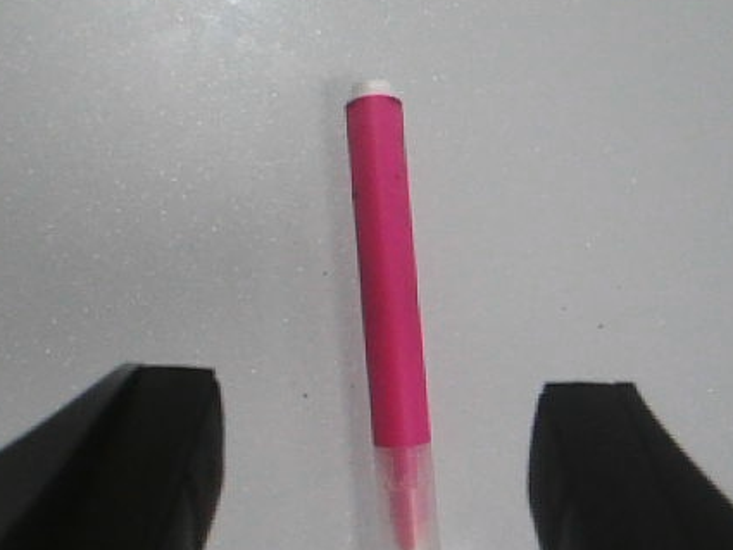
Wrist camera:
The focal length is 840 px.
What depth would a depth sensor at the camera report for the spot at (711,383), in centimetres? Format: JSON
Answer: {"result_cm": 23.8}
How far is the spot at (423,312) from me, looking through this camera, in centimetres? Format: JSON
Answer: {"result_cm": 23.4}
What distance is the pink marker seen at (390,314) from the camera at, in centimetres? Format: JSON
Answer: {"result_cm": 22.0}
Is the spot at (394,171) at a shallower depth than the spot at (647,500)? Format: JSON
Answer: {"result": false}
